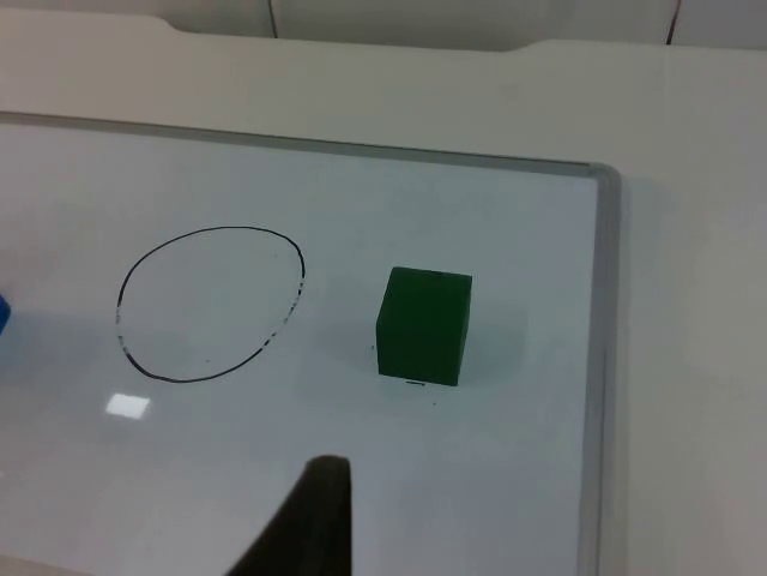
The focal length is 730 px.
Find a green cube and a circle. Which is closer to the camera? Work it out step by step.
Green cube: pixel (422, 324), depth ~ 40.9 cm
Circle: pixel (217, 291), depth ~ 50.5 cm
Compare the depths: 40.9 < 50.5
Answer: green cube
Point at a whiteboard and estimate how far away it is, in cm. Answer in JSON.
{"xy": [156, 468], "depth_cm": 41.7}
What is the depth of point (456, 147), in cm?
60.1
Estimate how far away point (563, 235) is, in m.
0.521
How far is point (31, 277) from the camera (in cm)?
52.3
